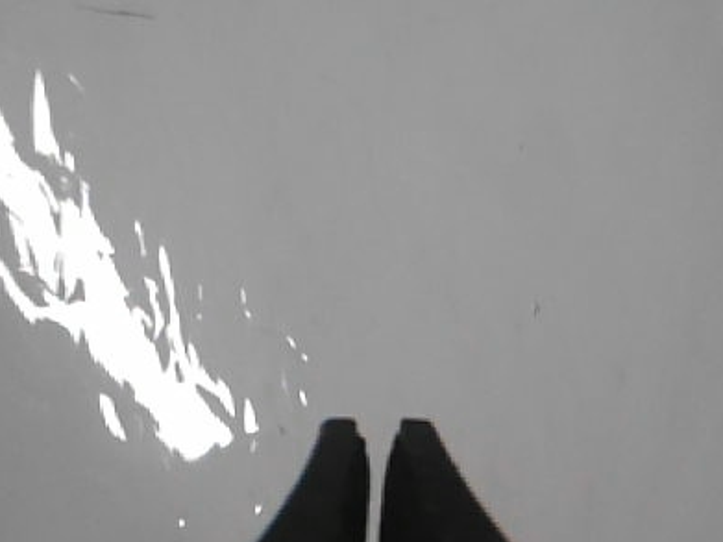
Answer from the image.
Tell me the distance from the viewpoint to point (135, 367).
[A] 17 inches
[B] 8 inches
[B]
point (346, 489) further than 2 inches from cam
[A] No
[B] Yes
[B]
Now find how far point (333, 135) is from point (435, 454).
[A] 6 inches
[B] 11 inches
[A]
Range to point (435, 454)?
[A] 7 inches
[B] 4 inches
[B]
